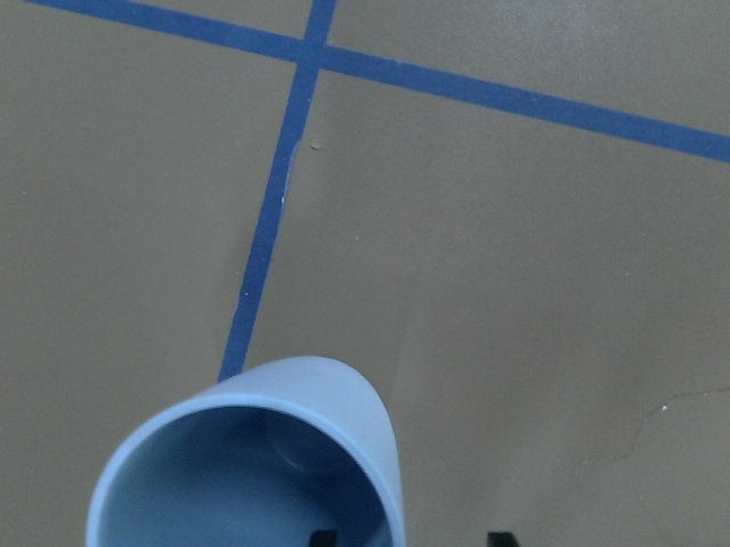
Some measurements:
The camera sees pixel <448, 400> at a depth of 8.9 inches.
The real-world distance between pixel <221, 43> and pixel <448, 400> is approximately 7.2 inches.
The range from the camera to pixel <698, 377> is 8.5 inches.
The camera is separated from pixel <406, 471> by 9.1 inches.
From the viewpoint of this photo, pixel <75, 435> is 9.6 inches away.
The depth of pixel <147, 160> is 9.2 inches.
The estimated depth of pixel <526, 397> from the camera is 8.8 inches.
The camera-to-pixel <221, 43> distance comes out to 9.0 inches.
